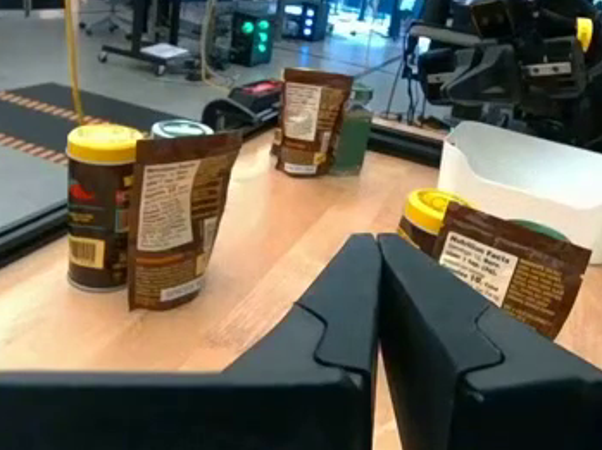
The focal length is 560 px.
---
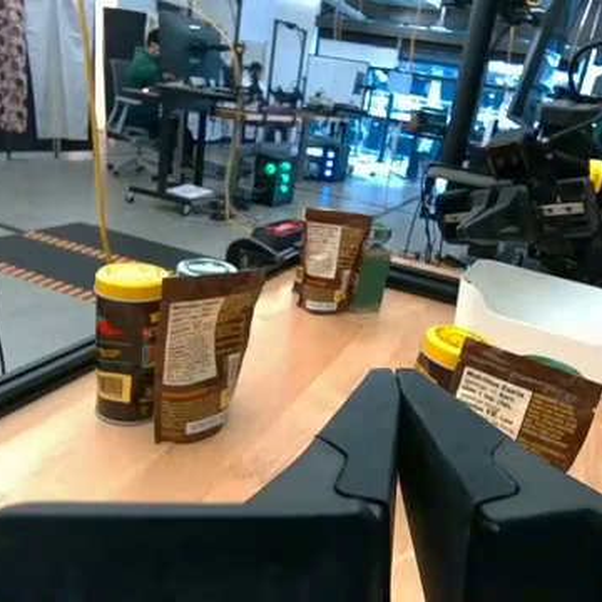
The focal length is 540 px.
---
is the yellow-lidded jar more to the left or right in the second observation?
right
